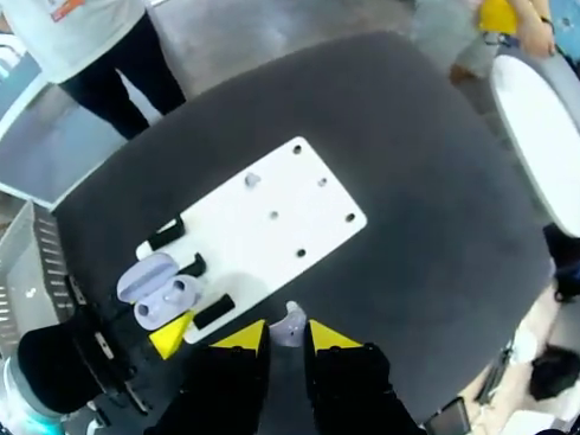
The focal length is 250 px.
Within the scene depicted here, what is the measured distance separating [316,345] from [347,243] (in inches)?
9.72

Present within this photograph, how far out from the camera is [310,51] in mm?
407

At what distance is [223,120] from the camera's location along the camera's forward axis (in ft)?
1.216

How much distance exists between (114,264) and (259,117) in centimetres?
32.4

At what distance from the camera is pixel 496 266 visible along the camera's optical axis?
12.32 inches

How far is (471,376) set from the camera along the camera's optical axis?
0.892 feet

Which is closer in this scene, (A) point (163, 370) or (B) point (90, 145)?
(A) point (163, 370)

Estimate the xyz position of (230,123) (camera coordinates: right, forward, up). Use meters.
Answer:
(-0.094, 0.369, 0.148)

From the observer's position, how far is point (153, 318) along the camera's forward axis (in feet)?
0.460

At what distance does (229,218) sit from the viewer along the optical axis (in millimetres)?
328

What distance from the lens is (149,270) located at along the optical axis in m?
0.134

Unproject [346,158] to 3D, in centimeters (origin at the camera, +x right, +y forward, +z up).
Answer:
(8.1, 35.4, 8.7)

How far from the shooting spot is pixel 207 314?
27.4 cm

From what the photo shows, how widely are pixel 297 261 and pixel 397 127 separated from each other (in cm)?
26.8

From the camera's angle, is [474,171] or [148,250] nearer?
[148,250]

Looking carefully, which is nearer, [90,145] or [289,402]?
[289,402]

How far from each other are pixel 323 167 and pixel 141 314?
28.6 centimetres

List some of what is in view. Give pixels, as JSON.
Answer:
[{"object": "earbud", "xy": [290, 318]}]
